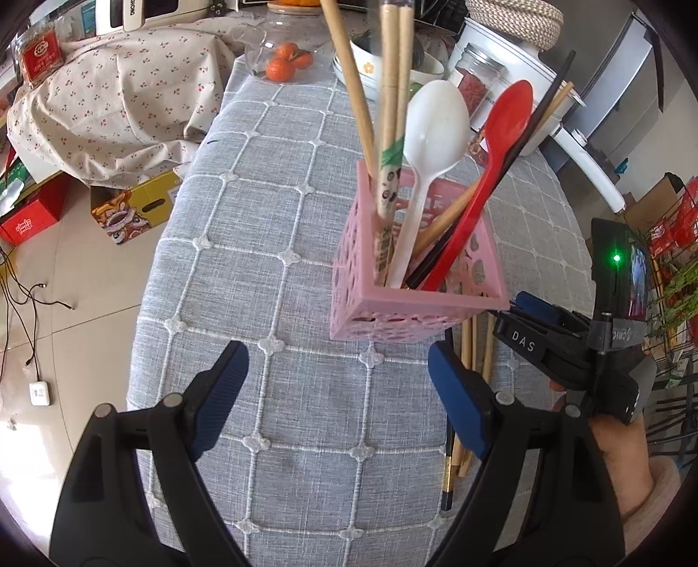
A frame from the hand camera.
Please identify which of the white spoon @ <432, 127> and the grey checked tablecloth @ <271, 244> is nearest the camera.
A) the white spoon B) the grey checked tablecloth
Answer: A
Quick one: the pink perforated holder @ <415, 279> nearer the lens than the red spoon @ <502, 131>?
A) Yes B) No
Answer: B
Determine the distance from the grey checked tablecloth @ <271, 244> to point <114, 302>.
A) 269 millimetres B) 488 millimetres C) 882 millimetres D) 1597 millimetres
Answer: B
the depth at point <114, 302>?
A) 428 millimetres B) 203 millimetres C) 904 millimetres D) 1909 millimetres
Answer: A
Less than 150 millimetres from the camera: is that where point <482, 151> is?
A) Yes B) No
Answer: B
